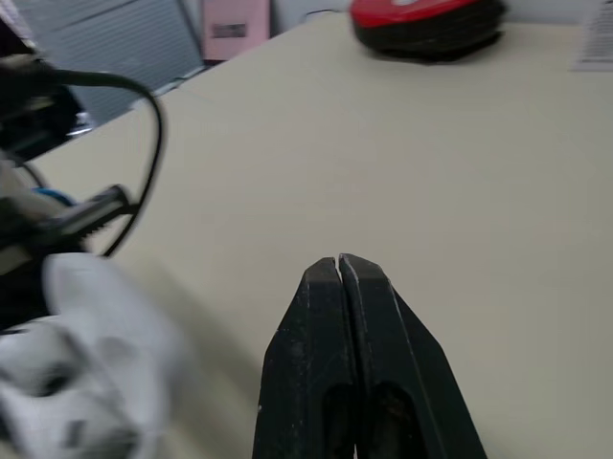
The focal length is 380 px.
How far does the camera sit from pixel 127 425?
90mm

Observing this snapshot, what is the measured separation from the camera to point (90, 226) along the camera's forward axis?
0.560 ft

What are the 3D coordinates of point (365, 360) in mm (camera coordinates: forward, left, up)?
(61, -9, -22)

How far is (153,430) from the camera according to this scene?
8.8cm

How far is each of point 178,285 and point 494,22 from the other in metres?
0.488

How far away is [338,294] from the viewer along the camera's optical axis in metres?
0.074

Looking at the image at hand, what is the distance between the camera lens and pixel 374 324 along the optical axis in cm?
6.6

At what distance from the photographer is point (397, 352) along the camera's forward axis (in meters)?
0.062

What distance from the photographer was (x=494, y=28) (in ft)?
1.539

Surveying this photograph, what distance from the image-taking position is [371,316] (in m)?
0.067

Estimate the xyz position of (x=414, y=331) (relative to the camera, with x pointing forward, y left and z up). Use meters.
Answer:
(0.067, -0.019, -0.018)

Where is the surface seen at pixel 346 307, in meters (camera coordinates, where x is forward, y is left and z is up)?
(0.072, -0.007, -0.015)

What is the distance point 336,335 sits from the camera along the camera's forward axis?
0.211 feet

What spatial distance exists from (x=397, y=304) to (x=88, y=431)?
80mm
